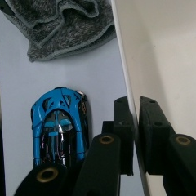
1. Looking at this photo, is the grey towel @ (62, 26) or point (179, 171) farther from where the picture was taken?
The grey towel @ (62, 26).
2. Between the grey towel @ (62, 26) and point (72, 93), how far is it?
Roughly 9.5 cm.
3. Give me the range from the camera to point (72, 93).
Roughly 23.3 cm.
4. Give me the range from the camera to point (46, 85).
Roughly 26.4 cm.
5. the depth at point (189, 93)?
Roughly 21.3 cm.
